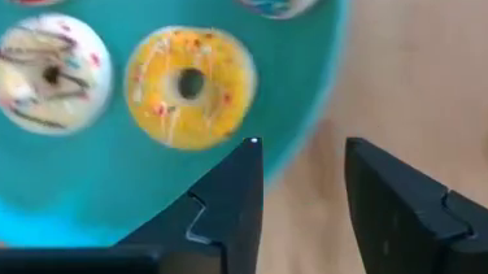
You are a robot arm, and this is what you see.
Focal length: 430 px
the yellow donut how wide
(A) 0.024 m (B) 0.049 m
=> (B)
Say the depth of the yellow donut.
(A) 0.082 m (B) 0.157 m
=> (B)
